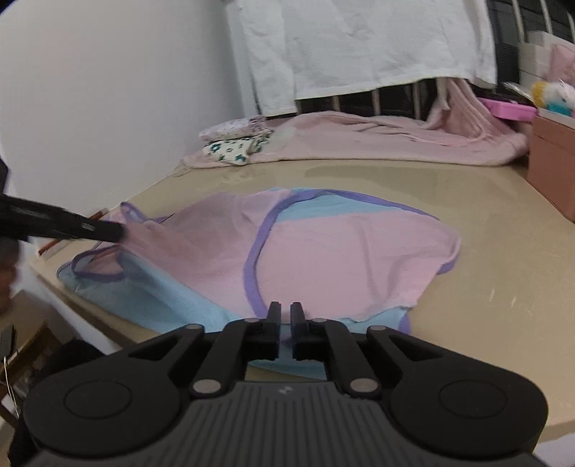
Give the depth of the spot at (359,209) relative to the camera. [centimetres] 30.2 cm
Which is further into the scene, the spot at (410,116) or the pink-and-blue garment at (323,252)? the spot at (410,116)
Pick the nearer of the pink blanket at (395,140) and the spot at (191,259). the spot at (191,259)
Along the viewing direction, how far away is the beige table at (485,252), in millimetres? 217 mm
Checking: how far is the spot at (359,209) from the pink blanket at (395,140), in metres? 0.409 m
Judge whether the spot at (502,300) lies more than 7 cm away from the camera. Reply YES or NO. YES
